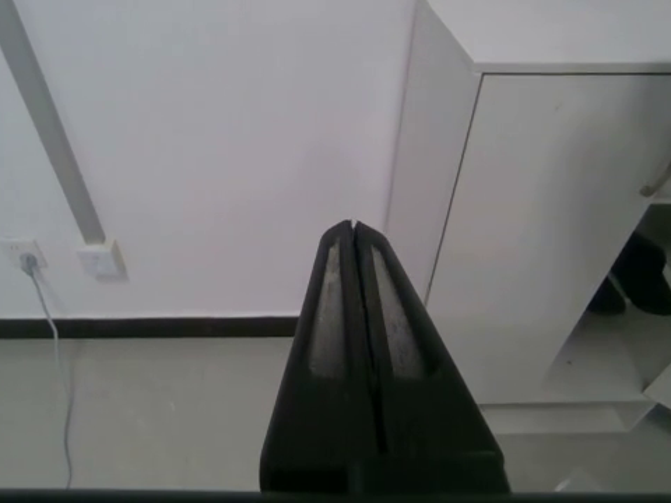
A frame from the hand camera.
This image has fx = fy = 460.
1. Tell me which of point x=373, y=143 and point x=305, y=250 sits nearer to the lens. Use a full sentence.
Looking at point x=373, y=143 and point x=305, y=250, what sits nearer the lens is point x=373, y=143.
2. Distance of point x=403, y=217 from the lens? Tell me briefly.
Measured from the camera, point x=403, y=217 is 73.7 centimetres away.
3. Is point x=204, y=266 located more distant from the camera compared to point x=565, y=333?
Yes
4. Depth reading at point x=323, y=140? Tell me briefly.
The scene depth at point x=323, y=140 is 78.6 centimetres.
